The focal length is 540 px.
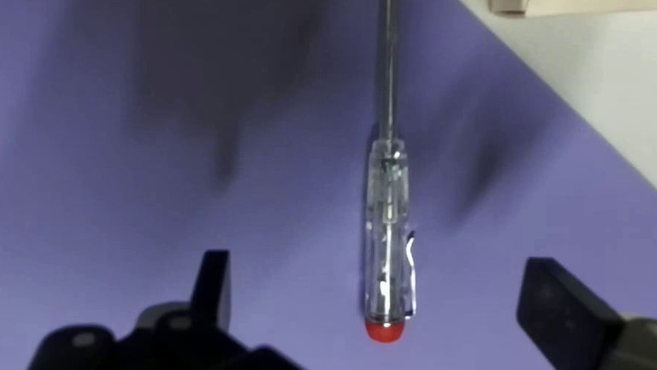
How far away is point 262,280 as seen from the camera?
212 mm

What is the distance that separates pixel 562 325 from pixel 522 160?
0.261ft

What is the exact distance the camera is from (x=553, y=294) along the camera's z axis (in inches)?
5.78

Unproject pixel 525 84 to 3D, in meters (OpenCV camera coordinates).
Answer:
(0.068, -0.035, 0.200)

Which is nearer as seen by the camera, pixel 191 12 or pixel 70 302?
pixel 191 12

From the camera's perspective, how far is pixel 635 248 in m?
0.221

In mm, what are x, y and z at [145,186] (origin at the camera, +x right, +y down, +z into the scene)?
(-69, 0, 198)

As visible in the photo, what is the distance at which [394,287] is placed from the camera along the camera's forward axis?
0.211m

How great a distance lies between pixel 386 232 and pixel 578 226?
74 mm

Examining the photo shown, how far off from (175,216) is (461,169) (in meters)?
0.109

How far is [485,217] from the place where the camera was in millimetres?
212

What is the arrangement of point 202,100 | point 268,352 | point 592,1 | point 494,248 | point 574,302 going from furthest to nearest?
point 494,248, point 202,100, point 592,1, point 574,302, point 268,352

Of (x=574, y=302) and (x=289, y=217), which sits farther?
(x=289, y=217)

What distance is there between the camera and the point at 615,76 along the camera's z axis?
20.2 cm

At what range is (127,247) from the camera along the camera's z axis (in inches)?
8.04

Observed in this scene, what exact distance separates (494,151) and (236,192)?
9.6 cm

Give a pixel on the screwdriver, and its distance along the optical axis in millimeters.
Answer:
(388, 246), 207 millimeters

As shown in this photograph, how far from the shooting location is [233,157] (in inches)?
7.80
